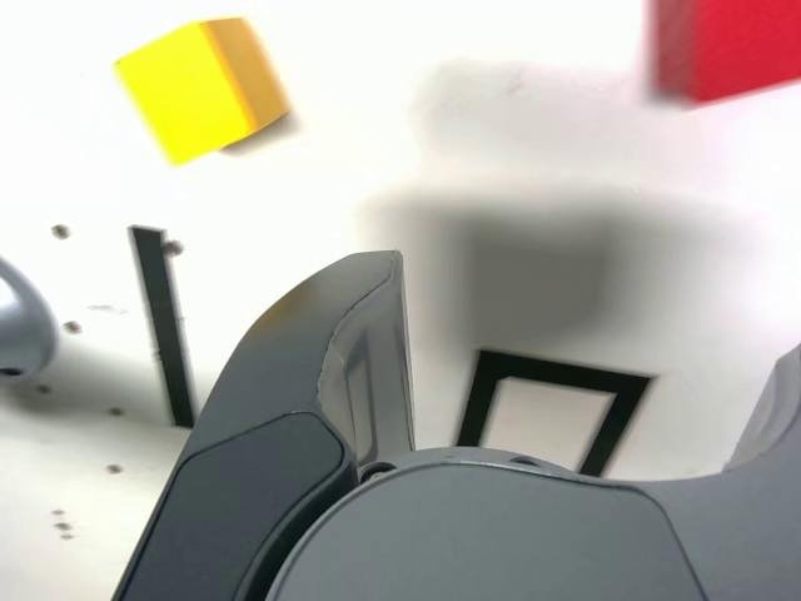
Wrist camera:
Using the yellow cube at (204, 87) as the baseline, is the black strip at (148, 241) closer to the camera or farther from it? Farther.
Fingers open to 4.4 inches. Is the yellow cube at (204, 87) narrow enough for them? Yes.
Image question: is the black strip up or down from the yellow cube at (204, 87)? Down.
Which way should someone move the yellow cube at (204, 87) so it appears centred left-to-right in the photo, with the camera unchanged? Right.
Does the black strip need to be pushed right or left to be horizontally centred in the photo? Right.
